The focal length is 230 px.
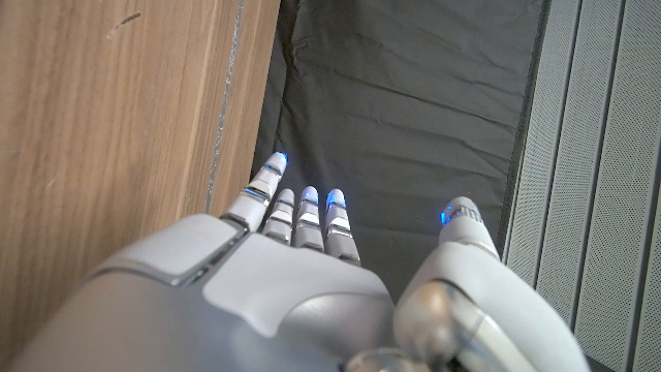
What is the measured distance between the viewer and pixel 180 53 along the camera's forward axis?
222 mm

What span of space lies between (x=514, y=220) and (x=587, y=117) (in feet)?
2.007

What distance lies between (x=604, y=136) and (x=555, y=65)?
1.572 ft

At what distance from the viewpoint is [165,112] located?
216mm

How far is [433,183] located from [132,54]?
2.324 feet

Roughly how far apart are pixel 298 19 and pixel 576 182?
152.4 centimetres

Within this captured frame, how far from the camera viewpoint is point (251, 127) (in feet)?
1.754

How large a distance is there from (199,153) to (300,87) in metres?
0.410

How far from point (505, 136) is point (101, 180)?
94.0 centimetres

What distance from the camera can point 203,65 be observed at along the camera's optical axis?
27.2cm

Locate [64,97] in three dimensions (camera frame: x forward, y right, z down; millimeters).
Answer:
(126, -149, -49)

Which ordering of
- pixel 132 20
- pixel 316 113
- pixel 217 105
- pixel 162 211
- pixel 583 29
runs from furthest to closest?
1. pixel 583 29
2. pixel 316 113
3. pixel 217 105
4. pixel 162 211
5. pixel 132 20

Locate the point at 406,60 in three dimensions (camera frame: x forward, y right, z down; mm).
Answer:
(681, 213, -366)

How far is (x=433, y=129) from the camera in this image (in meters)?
0.703

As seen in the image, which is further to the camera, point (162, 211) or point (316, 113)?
point (316, 113)

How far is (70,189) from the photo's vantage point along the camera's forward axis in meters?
0.138

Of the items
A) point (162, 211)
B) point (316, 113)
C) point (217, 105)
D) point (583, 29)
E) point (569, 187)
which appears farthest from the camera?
point (583, 29)

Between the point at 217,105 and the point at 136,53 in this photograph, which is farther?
the point at 217,105

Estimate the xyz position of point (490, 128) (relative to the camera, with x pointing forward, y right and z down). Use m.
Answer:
(0.736, 0.498, -0.194)

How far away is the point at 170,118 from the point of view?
226 mm

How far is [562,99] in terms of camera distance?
1345 millimetres

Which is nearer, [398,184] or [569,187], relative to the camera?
[398,184]

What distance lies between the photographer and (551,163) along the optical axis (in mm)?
1338
